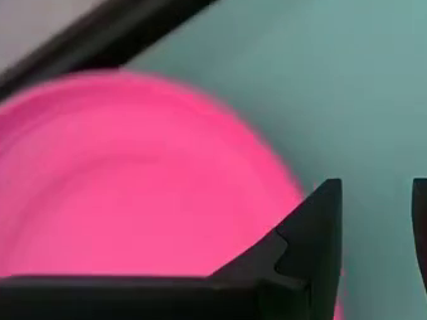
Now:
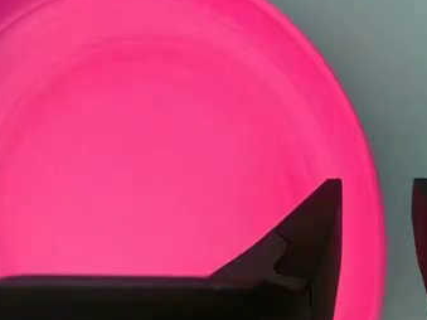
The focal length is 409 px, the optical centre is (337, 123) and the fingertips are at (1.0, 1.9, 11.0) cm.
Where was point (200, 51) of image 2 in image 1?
[184, 151]
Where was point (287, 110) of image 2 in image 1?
[260, 200]
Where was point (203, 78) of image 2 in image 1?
[186, 174]
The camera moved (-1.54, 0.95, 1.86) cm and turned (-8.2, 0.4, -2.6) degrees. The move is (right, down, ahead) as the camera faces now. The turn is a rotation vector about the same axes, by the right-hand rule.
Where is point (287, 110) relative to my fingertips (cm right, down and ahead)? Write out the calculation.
In image 1: (260, 200)
Lens distortion: small
Without the rotation = (260, 200) rotated by (8.2, -0.4, 2.6) degrees = (256, 137)
Parallax in x = 256 - 287 = -31 px
Pixels from centre = 256 - 337 = -81 px
Depth = (focal length * move right - pixels from centre * move ahead) / parallax = (409 * (-1.54) - (-81) * 1.86) / (-31) = (-629.86 - (-150.66)) / (-31) = -479.2 / (-31) = 15.5 cm
Right of the camera = (x - centre x) * depth / focal length = (287 - 337) * 15.5 / 409 = -1.9 cm
Down from the camera = (y - centre y) * depth / focal length = (110 - 123) * 15.5 / 409 = -0.5 cm
Offset = (right, down, depth) - fingertips = (-1.9, -0.5, 15.5) - (1.0, 1.9, 11.0) = (-2.9, -2.4, 4.5) cm
Between the fingers? no
